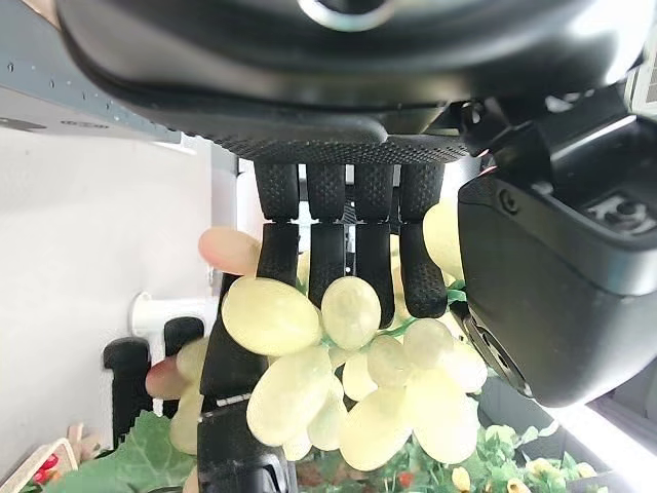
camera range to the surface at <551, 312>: 6.4 cm
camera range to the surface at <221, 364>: 11.5 cm
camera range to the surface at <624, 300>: 5.2 cm
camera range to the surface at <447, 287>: 11.3 cm
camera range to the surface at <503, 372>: 9.6 cm
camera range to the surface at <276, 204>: 12.1 cm
